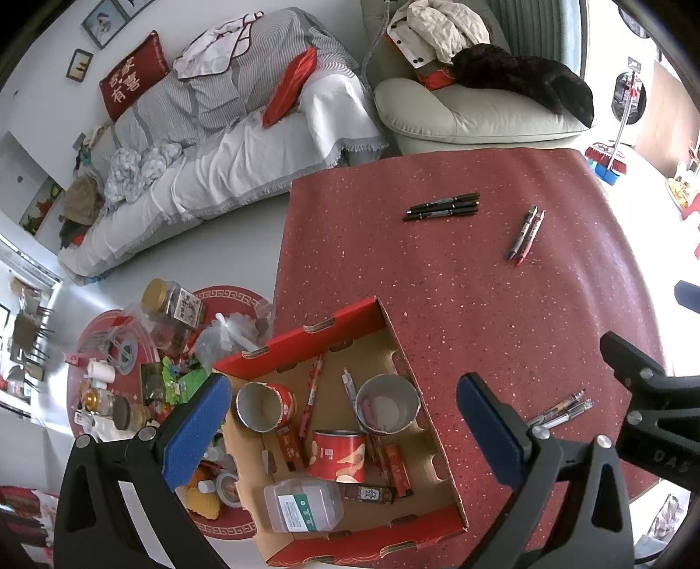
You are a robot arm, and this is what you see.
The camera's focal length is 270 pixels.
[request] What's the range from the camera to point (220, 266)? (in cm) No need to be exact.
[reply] 131 centimetres
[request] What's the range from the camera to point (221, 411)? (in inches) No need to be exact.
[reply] 4 inches
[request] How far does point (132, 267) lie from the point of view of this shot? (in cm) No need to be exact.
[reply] 166 centimetres
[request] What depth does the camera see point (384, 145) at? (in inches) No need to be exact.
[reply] 35 inches
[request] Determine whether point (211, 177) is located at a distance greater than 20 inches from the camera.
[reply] Yes
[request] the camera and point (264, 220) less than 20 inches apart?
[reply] No
